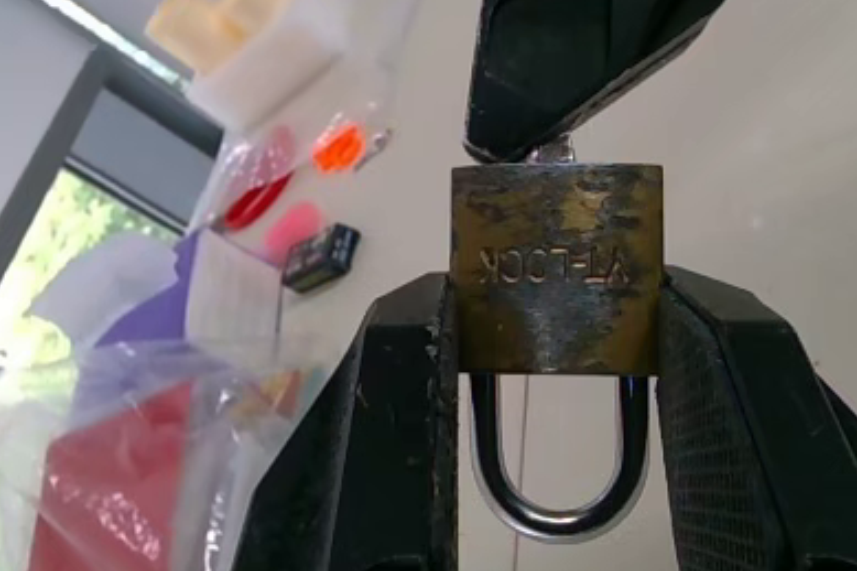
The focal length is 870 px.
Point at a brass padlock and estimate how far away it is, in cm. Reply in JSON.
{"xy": [556, 243], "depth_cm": 9.9}
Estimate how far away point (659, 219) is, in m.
0.097
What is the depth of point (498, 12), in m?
0.103
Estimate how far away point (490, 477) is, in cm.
10.6
